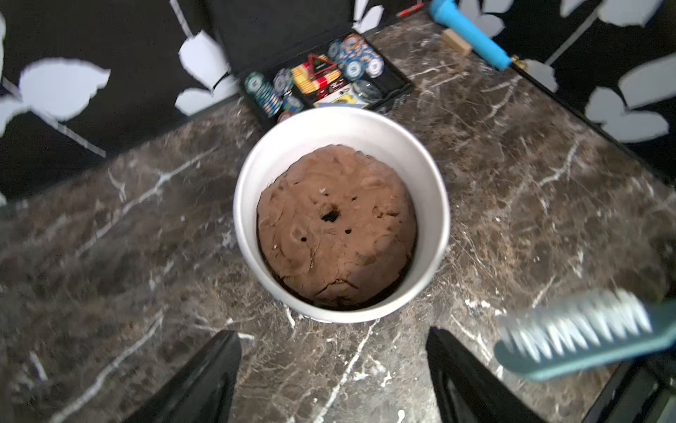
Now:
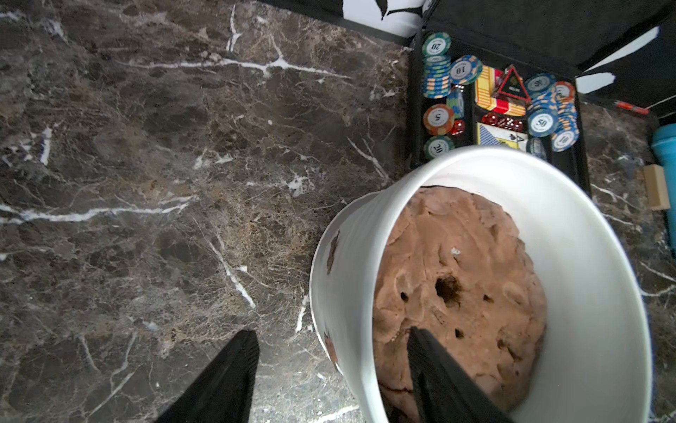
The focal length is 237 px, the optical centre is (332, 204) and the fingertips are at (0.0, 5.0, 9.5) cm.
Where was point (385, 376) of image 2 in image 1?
[315, 286]
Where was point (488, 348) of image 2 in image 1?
[370, 223]
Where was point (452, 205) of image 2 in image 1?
[306, 168]
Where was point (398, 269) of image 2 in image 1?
[289, 228]
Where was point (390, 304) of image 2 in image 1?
[294, 249]
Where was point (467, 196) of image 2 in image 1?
[311, 155]
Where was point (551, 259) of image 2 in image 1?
[376, 147]
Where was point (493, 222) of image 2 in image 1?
[332, 156]
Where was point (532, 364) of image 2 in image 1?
[409, 209]
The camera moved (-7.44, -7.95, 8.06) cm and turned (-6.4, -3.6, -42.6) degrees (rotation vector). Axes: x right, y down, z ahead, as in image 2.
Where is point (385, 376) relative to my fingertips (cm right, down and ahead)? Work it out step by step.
Match in image 1: (315, 286)
Lens distortion: small
Corrected for the turn = (315, 286) rotated by (6.4, 3.6, 42.6) degrees = (289, 233)
Parallax in y = 233 - 376 = -143 px
Pixels from centre = 233 - 204 = 29 px
Depth = (focal length * move down - pixels from centre * move ahead) / parallax = (237 * (-7.95) - 29 * 8.06) / (-143) = (-1884.15 - 233.74) / (-143) = -2117.89 / (-143) = 14.8 cm
Right of the camera ~ 3.3 cm
Down from the camera ~ 10.0 cm
Offset = (right, down, depth) - fingertips = (3.3, 10.0, 14.8) - (0.0, 5.0, 9.5) = (3.3, 5.0, 5.3) cm
If I closed now, would that point be between the fingertips? no
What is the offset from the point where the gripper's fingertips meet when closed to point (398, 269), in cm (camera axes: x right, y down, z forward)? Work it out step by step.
Match in image 1: (289, 228)
Lens distortion: small
Corrected for the turn = (289, 228) rotated by (6.4, 3.6, 42.6) degrees = (307, 174)
Parallax in y = 174 - 269 = -95 px
Pixels from centre = 174 - 204 = -30 px
Depth = (focal length * move down - pixels from centre * move ahead) / parallax = (237 * (-7.95) - (-30) * 8.06) / (-95) = (-1884.15 - (-241.8)) / (-95) = -1642.35 / (-95) = 17.3 cm
Right of the camera ~ 4.8 cm
Down from the camera ~ 4.4 cm
Offset = (right, down, depth) - fingertips = (4.8, 4.4, 17.3) - (0.0, 5.0, 9.5) = (4.8, -0.6, 7.8) cm
If I closed now, would that point be between the fingertips? no
